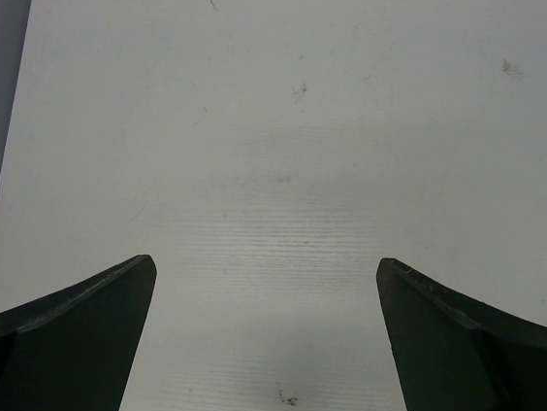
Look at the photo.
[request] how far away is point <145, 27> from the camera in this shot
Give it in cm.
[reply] Depth: 39.0 centimeters.
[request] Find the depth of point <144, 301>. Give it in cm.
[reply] 14.1 centimeters.
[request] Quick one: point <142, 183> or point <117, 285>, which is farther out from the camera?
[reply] Point <142, 183>.
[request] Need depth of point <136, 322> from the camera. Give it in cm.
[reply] Estimated at 13.2 centimeters.
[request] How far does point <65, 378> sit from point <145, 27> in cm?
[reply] They're about 38.2 centimeters apart.
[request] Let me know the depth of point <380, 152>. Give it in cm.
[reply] It's 34.1 centimeters away.
